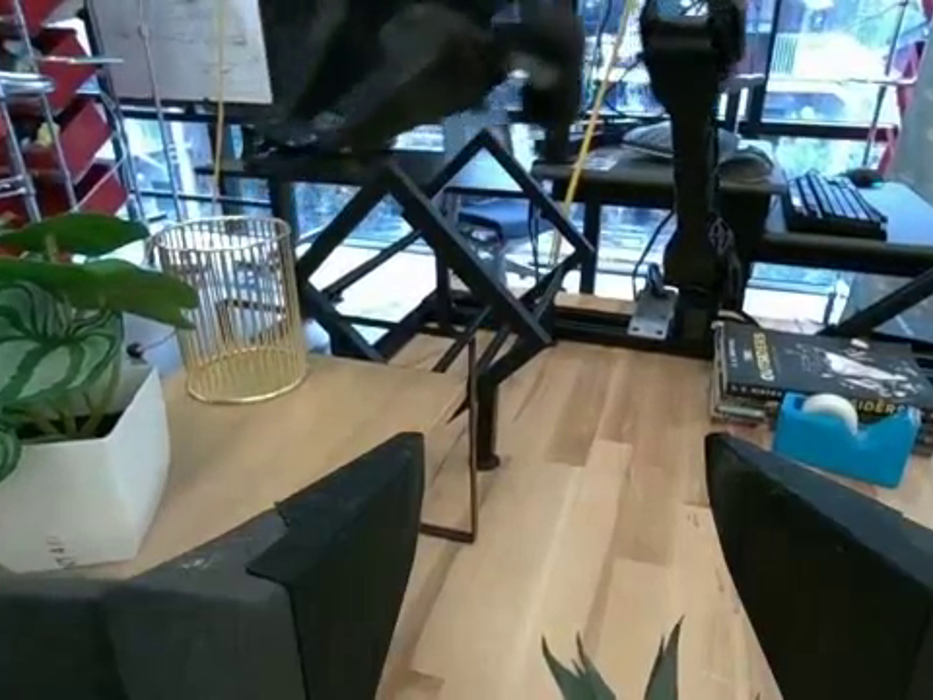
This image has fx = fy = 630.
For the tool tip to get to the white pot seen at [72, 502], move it 8 inches to the left, 4 inches down and 6 inches forward.
